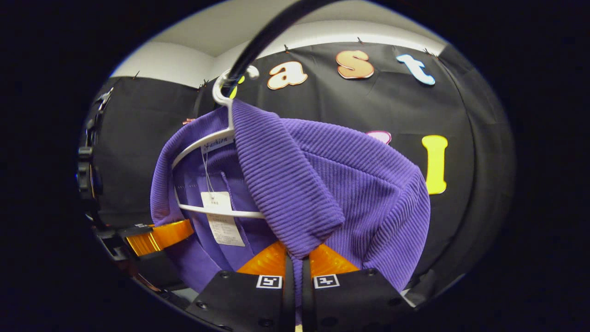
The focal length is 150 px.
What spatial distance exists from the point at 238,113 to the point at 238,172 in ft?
0.21

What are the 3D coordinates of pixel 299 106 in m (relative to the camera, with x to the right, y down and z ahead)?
(0.015, -0.314, 0.592)

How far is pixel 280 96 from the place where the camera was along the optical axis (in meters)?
0.63

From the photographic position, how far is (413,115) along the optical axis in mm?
425

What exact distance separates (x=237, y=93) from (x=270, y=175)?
88.4cm

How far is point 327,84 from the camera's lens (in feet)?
1.83

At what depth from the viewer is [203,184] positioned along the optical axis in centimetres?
15.5

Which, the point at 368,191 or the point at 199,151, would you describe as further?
the point at 199,151

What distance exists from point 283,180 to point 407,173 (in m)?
0.10

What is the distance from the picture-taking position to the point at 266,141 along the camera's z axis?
0.10 meters

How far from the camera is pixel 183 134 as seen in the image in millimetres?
133

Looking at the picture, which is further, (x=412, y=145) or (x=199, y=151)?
(x=412, y=145)

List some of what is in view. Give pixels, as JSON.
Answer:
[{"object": "white hanger", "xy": [203, 143]}, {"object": "purple ribbed shirt", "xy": [322, 180]}]

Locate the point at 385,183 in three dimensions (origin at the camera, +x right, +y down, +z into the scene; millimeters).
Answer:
(67, 12, 96)

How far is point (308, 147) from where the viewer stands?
10.9 centimetres

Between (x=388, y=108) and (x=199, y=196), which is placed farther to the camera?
(x=388, y=108)

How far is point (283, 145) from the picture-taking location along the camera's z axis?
0.10m

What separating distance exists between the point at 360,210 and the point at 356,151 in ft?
0.17
